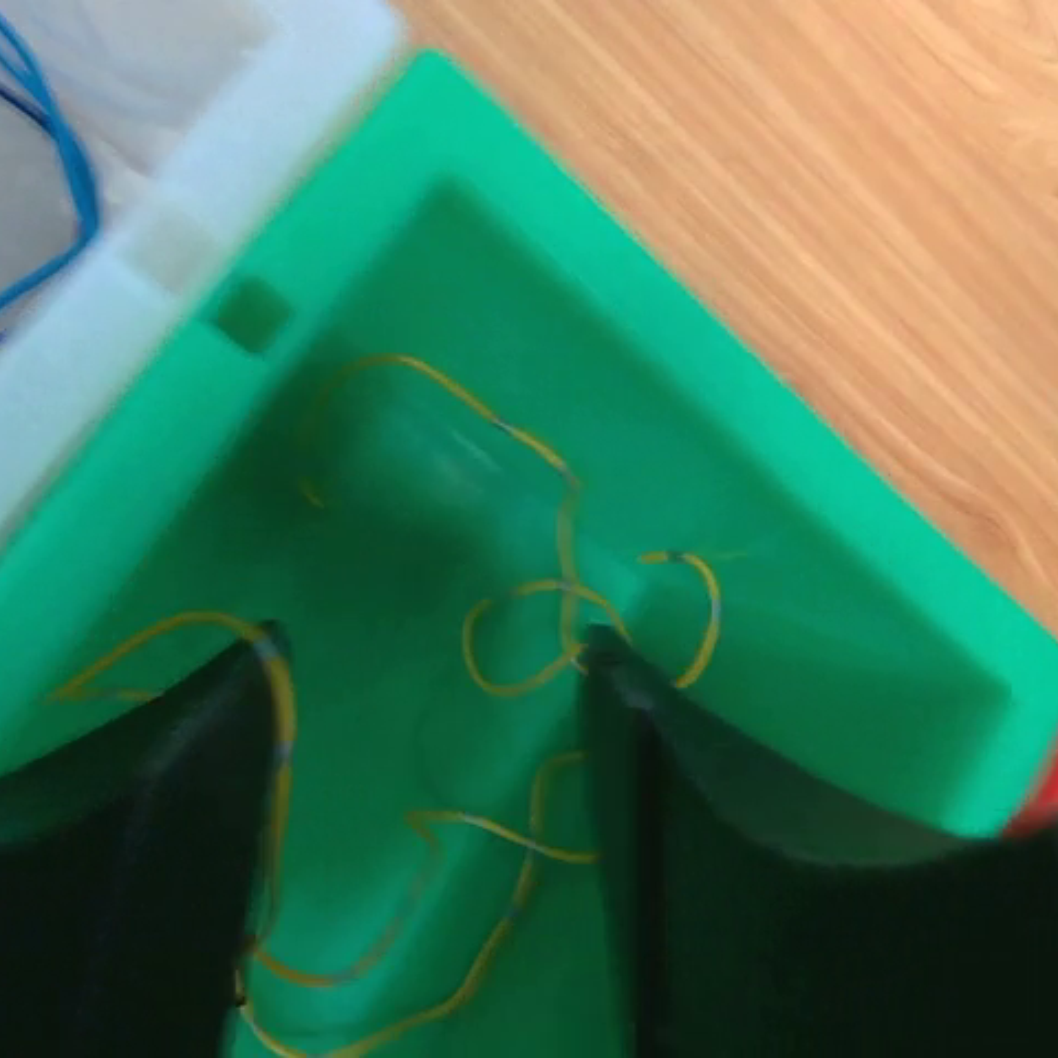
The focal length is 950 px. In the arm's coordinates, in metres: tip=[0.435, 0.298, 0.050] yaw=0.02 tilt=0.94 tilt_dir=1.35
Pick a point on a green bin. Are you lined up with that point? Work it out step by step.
Green bin: pixel (849, 596)
Spot straight below the gripper: (393, 633)
Error right in the image ≈ 0.050 m
Error up in the image ≈ 0.008 m
Image right, in the arm's axes = (cos(yaw), sin(yaw)) = (cos(0.02), sin(0.02)) = (1.000, 0.020)
Image up, in the arm's axes = (-sin(yaw), cos(yaw)) = (-0.020, 1.000)
Move = error right × image right + error up × image up = 0.050 × (1.000, 0.020) + 0.008 × (-0.020, 1.000) = (0.050, 0.009) m
Goal = tip + move = (0.435, 0.298) + (0.050, 0.009) = (0.485, 0.307) m
Distance to move = √(0.050² + 0.009²) = 0.051 m
Lined up (within 0.02 m)? 0.051 ≥ 0.02, so no
